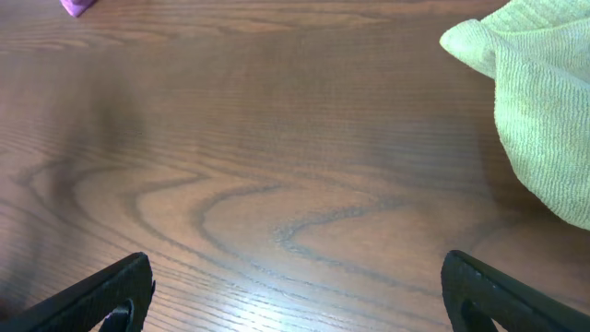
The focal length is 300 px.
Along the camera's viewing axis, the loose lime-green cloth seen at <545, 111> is 180 mm out.
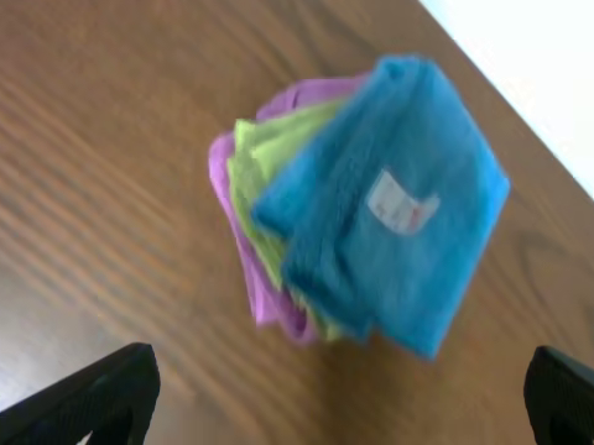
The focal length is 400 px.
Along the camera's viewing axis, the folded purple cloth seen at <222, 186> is 256 mm out.
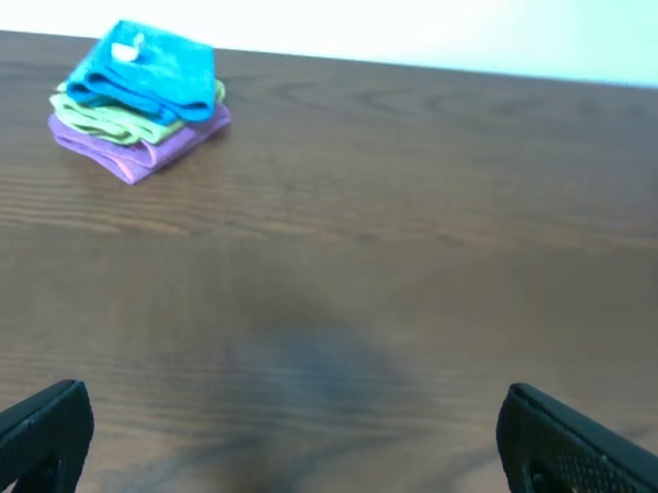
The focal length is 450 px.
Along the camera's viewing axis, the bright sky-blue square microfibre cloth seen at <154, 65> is 413 mm out.
